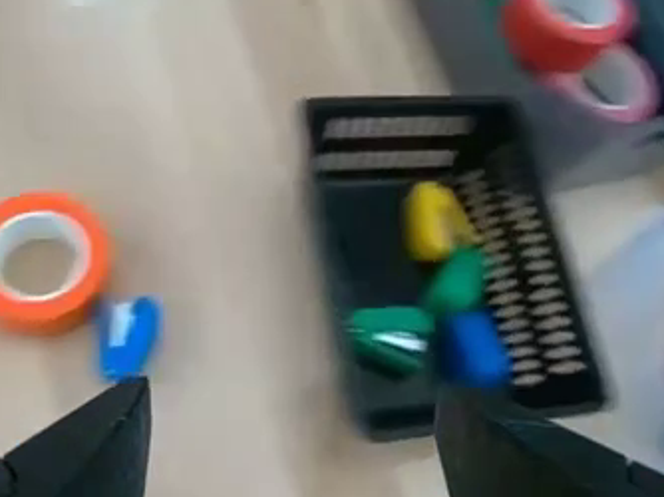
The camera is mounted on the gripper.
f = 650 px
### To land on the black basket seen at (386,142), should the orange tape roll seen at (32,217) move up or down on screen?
Up

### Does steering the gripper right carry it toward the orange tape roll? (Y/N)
N

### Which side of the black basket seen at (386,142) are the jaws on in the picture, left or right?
Left

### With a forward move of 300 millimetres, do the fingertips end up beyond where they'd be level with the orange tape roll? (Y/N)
Y

